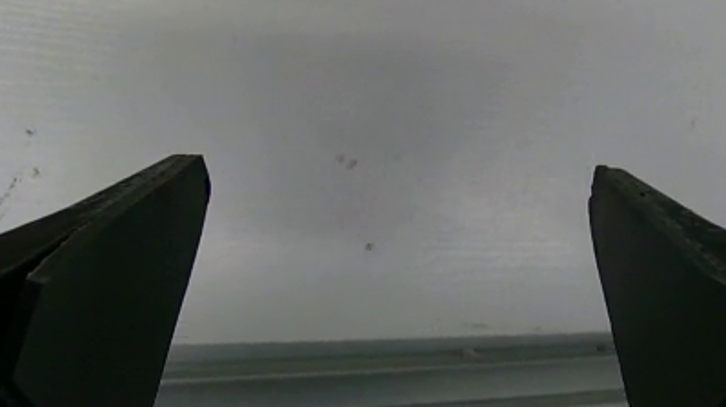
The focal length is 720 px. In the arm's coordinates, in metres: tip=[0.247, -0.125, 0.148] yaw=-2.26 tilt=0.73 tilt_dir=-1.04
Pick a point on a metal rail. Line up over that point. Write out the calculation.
Metal rail: pixel (388, 391)
Where the gripper would land: (305, 68)
Offset right in the image ≈ 0.035 m
Offset up in the image ≈ -0.156 m
Image right, in the arm's axes = (cos(yaw), sin(yaw)) = (cos(-2.26), sin(-2.26)) = (-0.636, -0.772)
Image up, in the arm's axes = (-sin(yaw), cos(yaw)) = (0.772, -0.636)
Move = offset right * image right + offset up * image up = 0.035 * (-0.636, -0.772) + (-0.156) * (0.772, -0.636) = (-0.143, 0.072) m
New position = tip + move = (0.247, -0.125) + (-0.143, 0.072) = (0.104, -0.053) m
Distance to move = sqrt((-0.143)^2 + 0.072^2) = 0.160 m
Lined up to begin with (within 0.02 m)? 0.160 >= 0.02, so no
